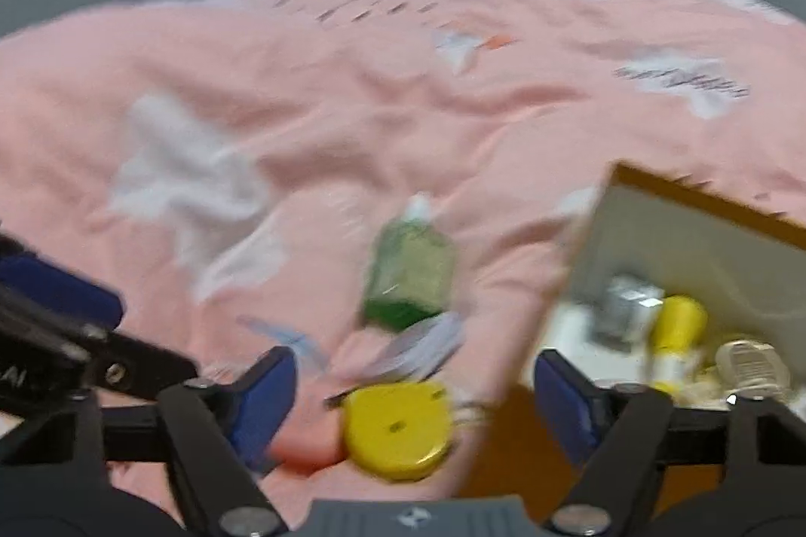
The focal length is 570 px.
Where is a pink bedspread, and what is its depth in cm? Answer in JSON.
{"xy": [219, 157], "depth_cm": 36.4}
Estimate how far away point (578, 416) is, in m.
0.098
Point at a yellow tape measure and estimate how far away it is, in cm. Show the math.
Position in the image: (394, 426)
Edge pixels: (343, 435), (451, 429)
Apparent span = √((451 − 343)² + (435 − 429)²) = 108 px
True span ≈ 5.3 cm
Depth = focal length × true span ÷ apparent span = 570 × 5.3 ÷ 108 = 28.0 cm
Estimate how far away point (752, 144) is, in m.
0.532
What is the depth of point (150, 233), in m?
0.306
